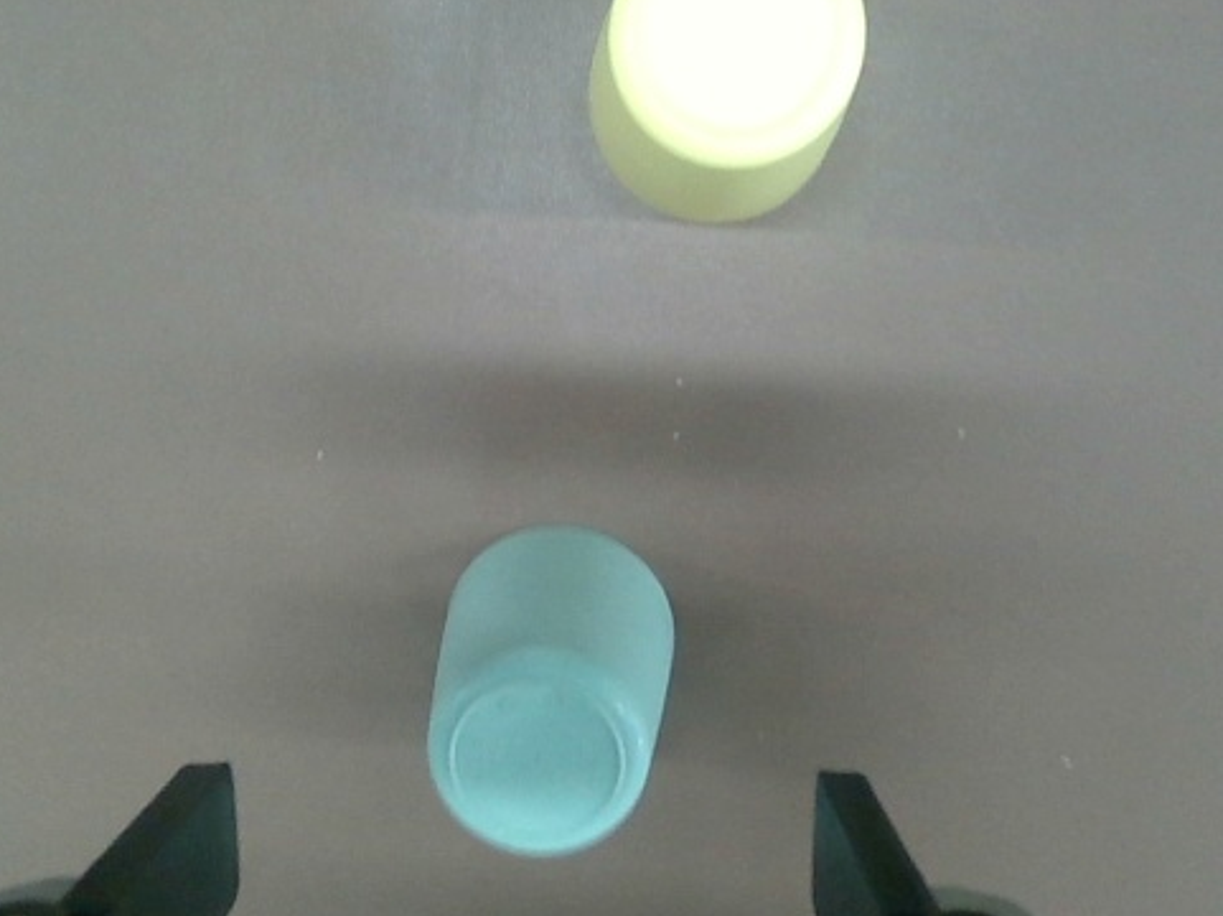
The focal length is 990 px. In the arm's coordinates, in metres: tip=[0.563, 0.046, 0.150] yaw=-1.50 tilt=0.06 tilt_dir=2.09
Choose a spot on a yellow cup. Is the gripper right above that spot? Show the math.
Yellow cup: at (725, 57)
Where the gripper would land: (576, 604)
Offset right in the image ~ 0.036 m
Offset up in the image ~ 0.133 m
Image right, in the arm's axes = (cos(yaw), sin(yaw)) = (cos(-1.50), sin(-1.50)) = (0.071, -0.997)
Image up, in the arm's axes = (-sin(yaw), cos(yaw)) = (0.997, 0.071)
Move = offset right * image right + offset up * image up = 0.036 * (0.071, -0.997) + 0.133 * (0.997, 0.071) = (0.135, -0.026) m
Goal = tip + move = (0.563, 0.046) + (0.135, -0.026) = (0.698, 0.020) m
Distance to move = sqrt(0.135**2 + (-0.026)**2) = 0.137 m
Lined up (within 0.02 m)? 0.137 >= 0.02, so no
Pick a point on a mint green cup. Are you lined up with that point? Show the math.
Mint green cup: at (545, 700)
Where the gripper would land: (576, 604)
Offset right in the image ~ -0.006 m
Offset up in the image ~ -0.016 m
Image right, in the arm's axes = (cos(yaw), sin(yaw)) = (cos(-1.50), sin(-1.50)) = (0.071, -0.997)
Image up, in the arm's axes = (-sin(yaw), cos(yaw)) = (0.997, 0.071)
Move = offset right * image right + offset up * image up = -0.006 * (0.071, -0.997) + (-0.016) * (0.997, 0.071) = (-0.016, 0.005) m
Goal = tip + move = (0.563, 0.046) + (-0.016, 0.005) = (0.547, 0.051) m
Distance to move = sqrt((-0.016)**2 + 0.005**2) = 0.017 m
Lined up (within 0.02 m)? 0.017 < 0.02, so yes
